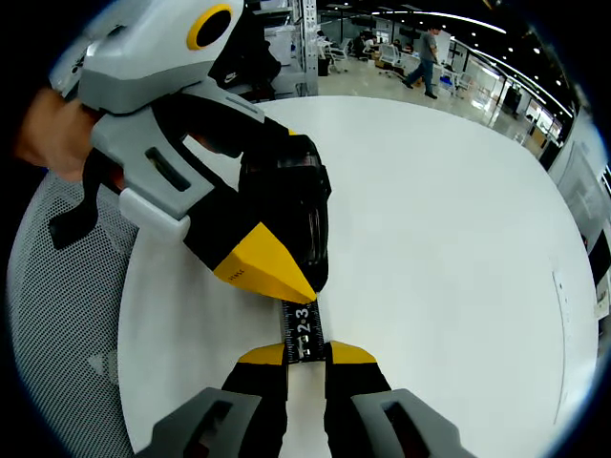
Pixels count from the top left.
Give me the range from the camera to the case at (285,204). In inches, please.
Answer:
4.1 in
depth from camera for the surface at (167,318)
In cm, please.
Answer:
13.2 cm
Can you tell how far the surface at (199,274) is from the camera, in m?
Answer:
0.152 m
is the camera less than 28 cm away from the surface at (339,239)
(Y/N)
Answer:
Y
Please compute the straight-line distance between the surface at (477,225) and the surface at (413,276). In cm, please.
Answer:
11.2 cm
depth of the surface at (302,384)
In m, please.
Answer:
0.110 m
